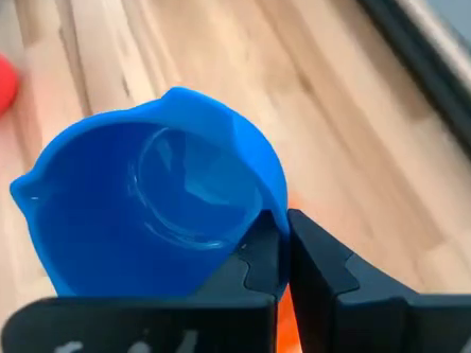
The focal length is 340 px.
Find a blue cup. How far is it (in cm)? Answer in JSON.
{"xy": [146, 189], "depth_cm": 13.5}
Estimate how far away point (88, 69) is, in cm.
32.1
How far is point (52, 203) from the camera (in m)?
0.11
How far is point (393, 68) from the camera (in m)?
0.25
